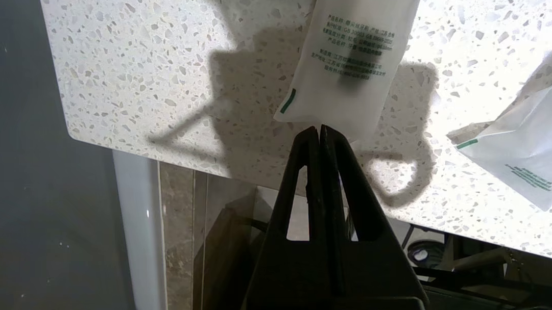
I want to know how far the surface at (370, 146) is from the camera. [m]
0.188 m.
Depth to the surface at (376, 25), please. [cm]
13.9 cm.
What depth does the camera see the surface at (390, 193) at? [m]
0.201 m.
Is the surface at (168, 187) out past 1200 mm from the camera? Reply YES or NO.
NO.
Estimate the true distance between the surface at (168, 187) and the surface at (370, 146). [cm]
46.9 cm.
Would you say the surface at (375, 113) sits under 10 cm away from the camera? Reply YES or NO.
NO.
